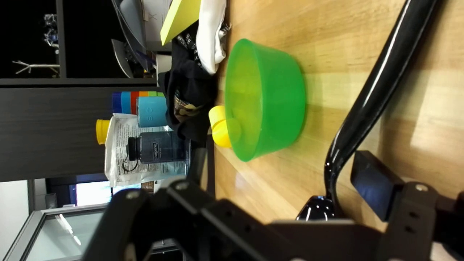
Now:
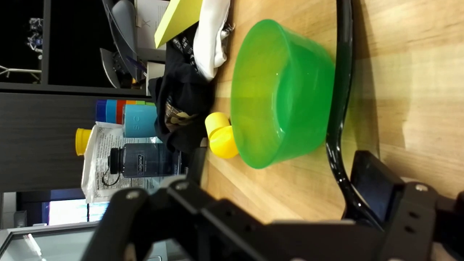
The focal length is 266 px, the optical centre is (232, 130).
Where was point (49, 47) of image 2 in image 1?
[65, 42]
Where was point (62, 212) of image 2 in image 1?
[89, 193]
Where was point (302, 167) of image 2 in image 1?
[284, 157]
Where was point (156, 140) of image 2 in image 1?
[169, 128]
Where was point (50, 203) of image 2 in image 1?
[77, 185]
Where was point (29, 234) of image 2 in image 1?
[60, 214]
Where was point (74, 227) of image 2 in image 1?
[99, 207]
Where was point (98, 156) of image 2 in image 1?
[117, 144]
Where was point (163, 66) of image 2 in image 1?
[170, 58]
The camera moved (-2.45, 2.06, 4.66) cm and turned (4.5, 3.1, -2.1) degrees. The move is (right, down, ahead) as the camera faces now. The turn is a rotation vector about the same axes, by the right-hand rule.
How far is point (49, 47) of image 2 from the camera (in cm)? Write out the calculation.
In image 1: (65, 42)
Lens distortion: small
With the camera's turn undone = (65, 42) rotated by (-4.5, -3.1, 2.1) degrees = (52, 56)
Parallax in y = 56 - 47 = 9 px, too small to triangulate
Depth by eye ~ 103.8 cm
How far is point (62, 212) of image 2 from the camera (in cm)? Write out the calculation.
In image 1: (89, 193)
Lens distortion: small
With the camera's turn undone = (89, 193) rotated by (-4.5, -3.1, 2.1) degrees = (64, 212)
Parallax in x = 64 - 62 = 2 px, too small to triangulate
Depth by eye ~ 436.0 cm
